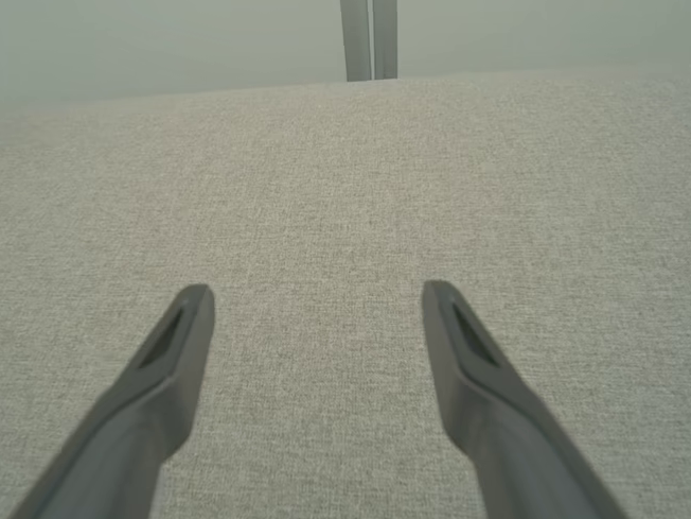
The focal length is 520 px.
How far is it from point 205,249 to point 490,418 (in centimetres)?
22.7

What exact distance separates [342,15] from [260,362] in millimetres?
618

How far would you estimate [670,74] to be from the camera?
1.395ft

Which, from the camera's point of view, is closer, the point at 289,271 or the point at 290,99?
the point at 289,271

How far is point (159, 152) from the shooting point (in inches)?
14.75

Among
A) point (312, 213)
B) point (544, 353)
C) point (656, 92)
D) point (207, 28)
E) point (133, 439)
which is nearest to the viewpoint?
point (133, 439)

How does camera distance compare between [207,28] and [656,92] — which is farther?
[207,28]

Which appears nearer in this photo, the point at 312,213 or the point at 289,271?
the point at 289,271

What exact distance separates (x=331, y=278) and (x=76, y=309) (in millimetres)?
132

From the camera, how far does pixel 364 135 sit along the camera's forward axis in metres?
0.369

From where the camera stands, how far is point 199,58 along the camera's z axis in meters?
0.760

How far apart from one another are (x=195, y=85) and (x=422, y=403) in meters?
0.708

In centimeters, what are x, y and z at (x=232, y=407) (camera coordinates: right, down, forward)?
(-4.7, 6.1, 21.4)

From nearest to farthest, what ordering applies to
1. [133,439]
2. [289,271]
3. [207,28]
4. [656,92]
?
[133,439], [289,271], [656,92], [207,28]

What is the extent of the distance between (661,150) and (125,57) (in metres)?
0.719

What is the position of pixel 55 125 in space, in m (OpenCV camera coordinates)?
(-0.258, -0.119, 0.442)

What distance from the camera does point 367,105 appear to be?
415 mm

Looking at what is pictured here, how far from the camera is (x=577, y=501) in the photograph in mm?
66

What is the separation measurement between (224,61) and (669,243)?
66.2cm

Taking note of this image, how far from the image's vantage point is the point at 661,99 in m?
0.388

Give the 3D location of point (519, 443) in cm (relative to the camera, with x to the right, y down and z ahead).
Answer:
(2.4, 2.5, 7.5)

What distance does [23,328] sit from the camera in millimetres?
251

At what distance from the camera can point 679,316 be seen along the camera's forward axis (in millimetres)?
235
